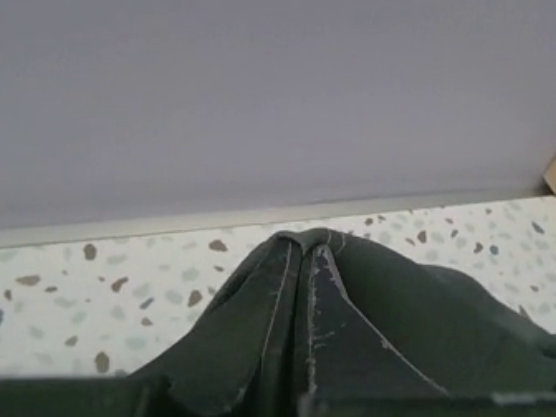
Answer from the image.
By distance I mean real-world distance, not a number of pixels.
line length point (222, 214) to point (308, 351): 0.649 meters
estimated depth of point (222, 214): 0.732 meters
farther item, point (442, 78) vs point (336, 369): Point (442, 78)
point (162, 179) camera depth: 0.684 meters
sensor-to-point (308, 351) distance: 0.086 meters
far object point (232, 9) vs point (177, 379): Point (232, 9)
